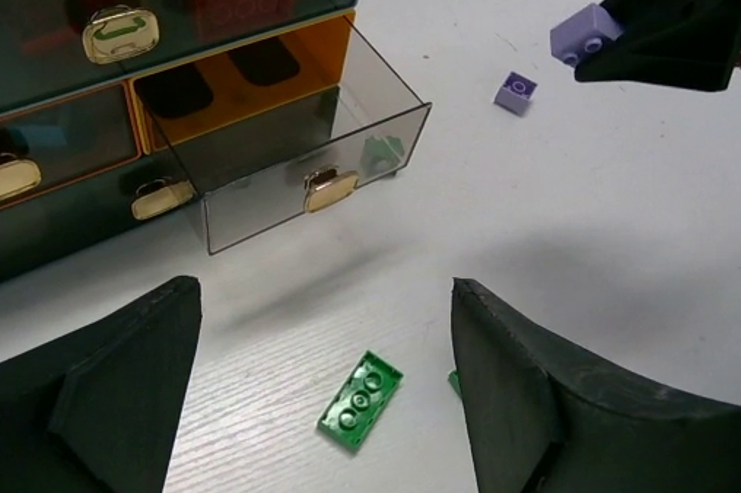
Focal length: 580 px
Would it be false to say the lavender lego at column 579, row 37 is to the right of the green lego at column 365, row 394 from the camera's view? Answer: no
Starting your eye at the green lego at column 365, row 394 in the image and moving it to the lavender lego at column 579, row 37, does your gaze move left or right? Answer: right
